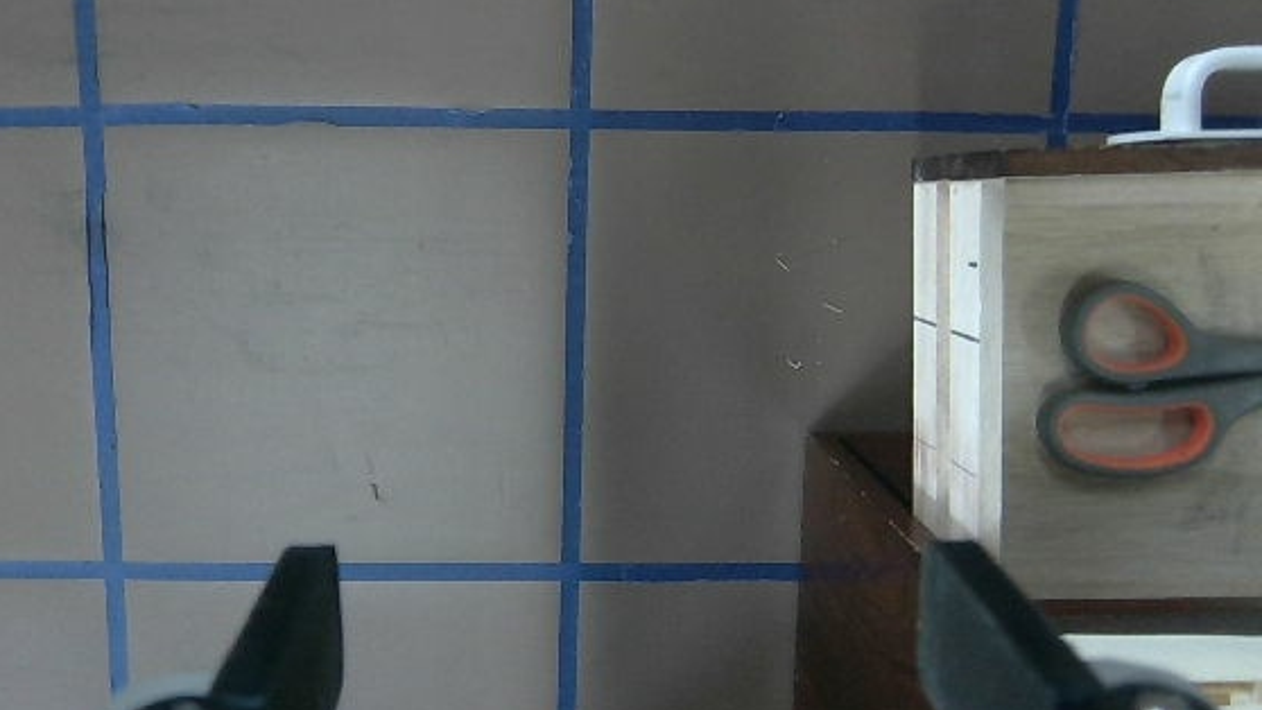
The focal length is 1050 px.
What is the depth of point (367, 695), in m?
0.552
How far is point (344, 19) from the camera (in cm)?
51.6
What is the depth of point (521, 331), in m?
0.533
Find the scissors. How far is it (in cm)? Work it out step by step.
Location: (1183, 383)
Endpoints: (1133, 476), (1174, 307)
Apparent size = √((1174 − 1133)² + (476 − 307)²) = 174 px
Real size ≈ 6.8 cm
Depth = focal length × real size / apparent size = 1050 × 6.8 / 174 = 41.0 cm
